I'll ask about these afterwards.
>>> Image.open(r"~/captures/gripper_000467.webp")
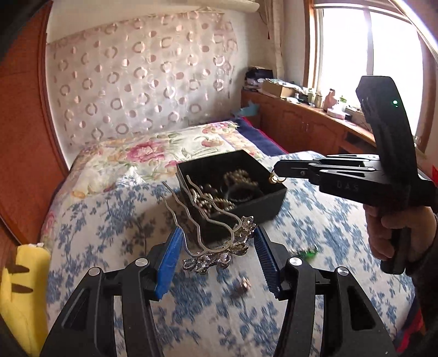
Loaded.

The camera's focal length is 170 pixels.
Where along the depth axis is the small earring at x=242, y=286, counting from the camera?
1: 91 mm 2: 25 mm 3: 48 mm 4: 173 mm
4

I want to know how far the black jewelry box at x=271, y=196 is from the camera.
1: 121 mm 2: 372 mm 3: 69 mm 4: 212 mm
4

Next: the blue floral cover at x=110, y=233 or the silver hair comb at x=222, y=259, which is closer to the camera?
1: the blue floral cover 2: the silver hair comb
2

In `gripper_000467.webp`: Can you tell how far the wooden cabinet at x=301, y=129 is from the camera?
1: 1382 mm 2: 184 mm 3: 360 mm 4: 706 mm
1

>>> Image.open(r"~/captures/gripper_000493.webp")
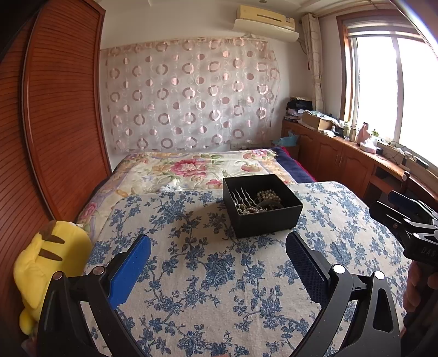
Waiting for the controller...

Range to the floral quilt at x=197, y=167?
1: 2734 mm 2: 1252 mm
2

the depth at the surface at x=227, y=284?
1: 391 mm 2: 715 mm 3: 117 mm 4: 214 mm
4

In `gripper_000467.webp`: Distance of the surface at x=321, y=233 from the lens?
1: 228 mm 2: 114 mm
1

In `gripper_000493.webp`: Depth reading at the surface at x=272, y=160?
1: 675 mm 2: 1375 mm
2

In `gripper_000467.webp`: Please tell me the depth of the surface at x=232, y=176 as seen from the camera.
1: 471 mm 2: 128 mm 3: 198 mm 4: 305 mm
4

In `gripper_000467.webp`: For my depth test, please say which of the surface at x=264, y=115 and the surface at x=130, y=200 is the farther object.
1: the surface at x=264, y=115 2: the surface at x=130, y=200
1

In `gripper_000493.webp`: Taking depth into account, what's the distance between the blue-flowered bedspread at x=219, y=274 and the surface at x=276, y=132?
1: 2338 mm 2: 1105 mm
1

